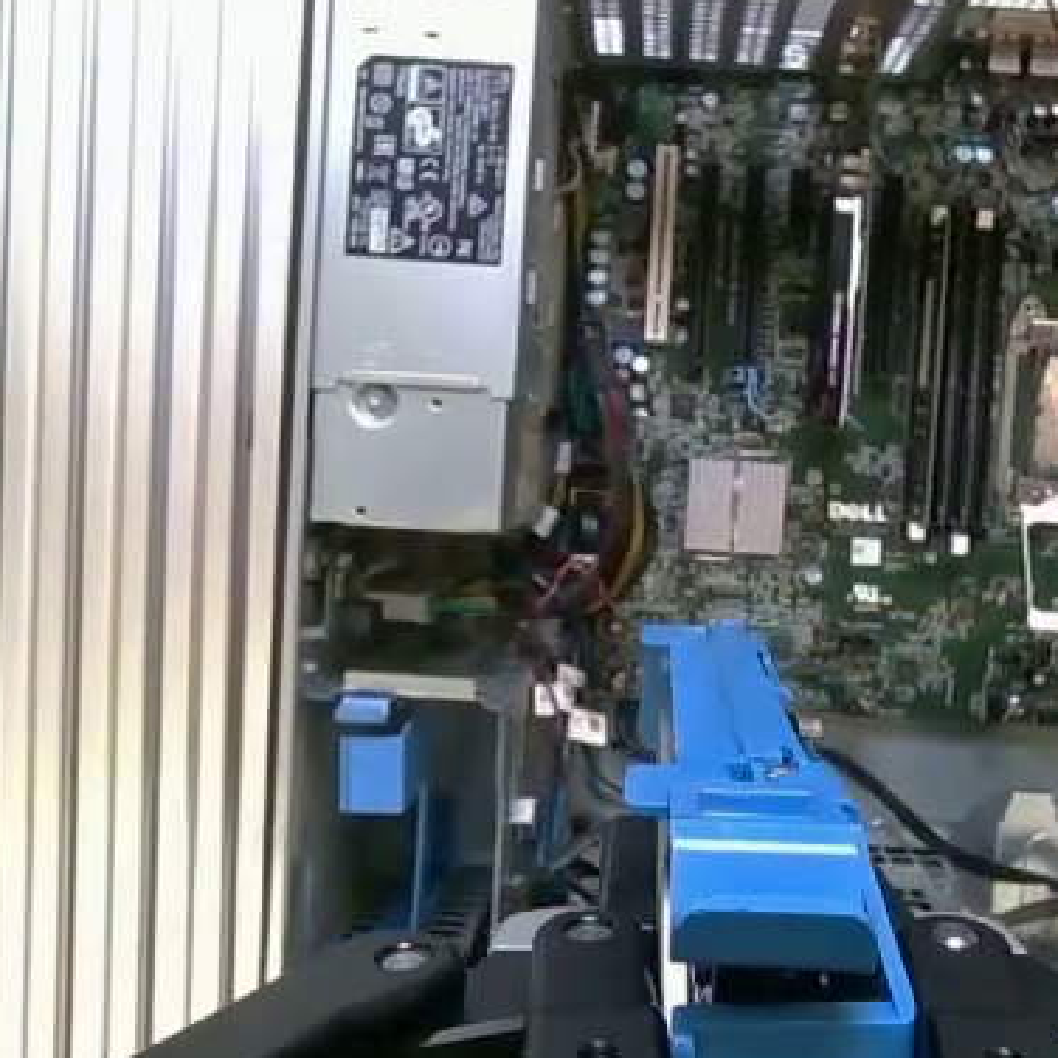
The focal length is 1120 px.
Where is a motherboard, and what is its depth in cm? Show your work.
Location: (946, 339)
Endpoints: (924, 716), (942, 80)
Size in the image = √((942 − 924)² + (716 − 80)²) = 636 px
Real size ≈ 29.0 cm
Distance = focal length × real size / size in the image = 1120 × 29.0 / 636 = 51.1 cm
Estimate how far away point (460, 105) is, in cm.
35.8
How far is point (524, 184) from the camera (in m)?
0.359
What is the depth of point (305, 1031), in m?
0.095
